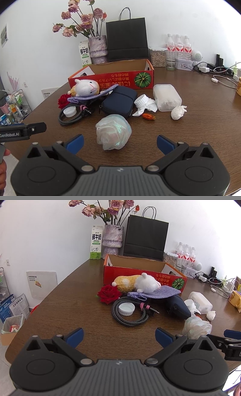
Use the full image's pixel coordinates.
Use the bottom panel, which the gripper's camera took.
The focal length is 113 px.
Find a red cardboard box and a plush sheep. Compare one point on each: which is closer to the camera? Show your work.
Red cardboard box: at (135, 271), depth ≈ 35.9 cm
Plush sheep: at (135, 283), depth ≈ 29.3 cm
Comparison: 29.3 < 35.9
Closer to the camera: plush sheep
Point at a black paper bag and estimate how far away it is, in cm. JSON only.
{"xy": [145, 239], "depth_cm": 62.0}
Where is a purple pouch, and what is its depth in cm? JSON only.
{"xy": [155, 293], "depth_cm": 28.8}
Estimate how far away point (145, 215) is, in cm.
59.6
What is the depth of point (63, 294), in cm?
32.1
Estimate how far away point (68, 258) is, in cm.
80.7
